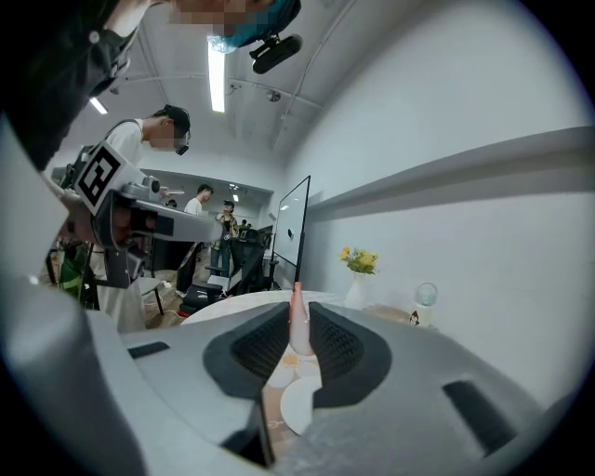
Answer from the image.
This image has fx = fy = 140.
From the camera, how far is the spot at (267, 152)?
3.01 metres
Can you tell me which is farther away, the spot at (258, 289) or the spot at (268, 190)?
the spot at (268, 190)
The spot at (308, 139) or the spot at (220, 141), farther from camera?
the spot at (220, 141)
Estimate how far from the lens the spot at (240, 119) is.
2.13 metres
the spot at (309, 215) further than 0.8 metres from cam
yes
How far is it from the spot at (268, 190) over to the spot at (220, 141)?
1.59 metres
